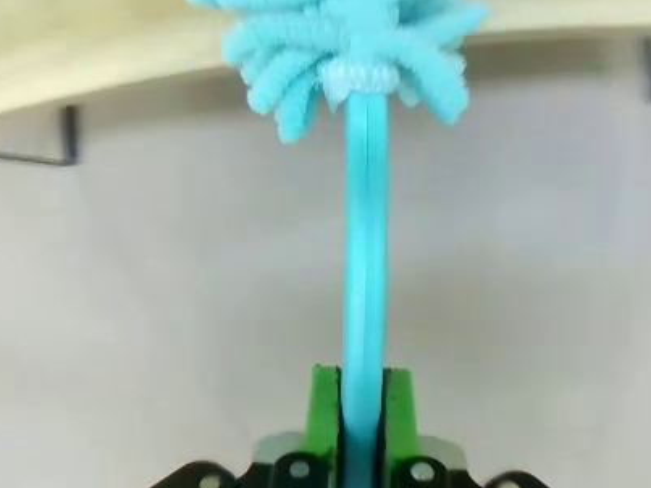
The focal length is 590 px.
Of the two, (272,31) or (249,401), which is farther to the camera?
(249,401)

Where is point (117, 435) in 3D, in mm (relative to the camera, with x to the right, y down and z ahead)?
(-159, 147, 417)

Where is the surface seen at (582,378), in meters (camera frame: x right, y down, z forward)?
(0.154, 0.081, 0.326)

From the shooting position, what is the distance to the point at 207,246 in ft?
1.260

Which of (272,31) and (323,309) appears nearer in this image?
(272,31)

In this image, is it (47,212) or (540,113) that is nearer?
(540,113)

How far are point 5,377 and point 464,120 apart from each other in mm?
415

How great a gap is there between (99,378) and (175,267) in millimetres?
113

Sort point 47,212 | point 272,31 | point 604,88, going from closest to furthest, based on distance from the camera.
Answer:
point 272,31 < point 604,88 < point 47,212

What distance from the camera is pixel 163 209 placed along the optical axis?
0.391m

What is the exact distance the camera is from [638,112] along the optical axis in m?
0.305

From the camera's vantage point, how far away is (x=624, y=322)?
1.039ft

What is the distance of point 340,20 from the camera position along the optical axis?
12.7cm

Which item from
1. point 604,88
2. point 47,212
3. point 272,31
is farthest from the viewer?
point 47,212

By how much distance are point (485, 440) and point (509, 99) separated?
0.207 meters

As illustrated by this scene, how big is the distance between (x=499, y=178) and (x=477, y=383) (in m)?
0.123

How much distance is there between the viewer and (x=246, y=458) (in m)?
0.391

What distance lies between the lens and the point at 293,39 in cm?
12.8

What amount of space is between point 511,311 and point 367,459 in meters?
0.236

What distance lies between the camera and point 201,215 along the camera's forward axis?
15.09 inches

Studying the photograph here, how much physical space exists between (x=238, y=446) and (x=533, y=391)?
0.201 metres

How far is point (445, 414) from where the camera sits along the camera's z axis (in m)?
0.351

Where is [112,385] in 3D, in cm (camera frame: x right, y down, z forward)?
(-15.9, 10.6, 41.4)
